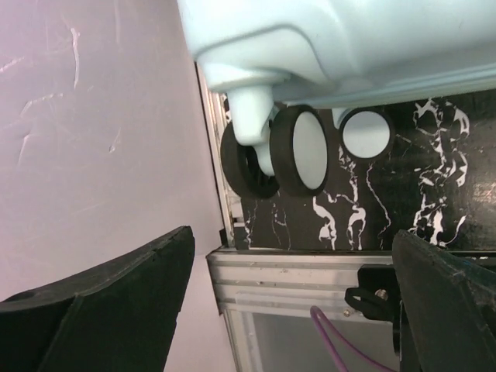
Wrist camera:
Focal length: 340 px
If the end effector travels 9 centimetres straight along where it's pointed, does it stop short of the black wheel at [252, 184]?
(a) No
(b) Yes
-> a
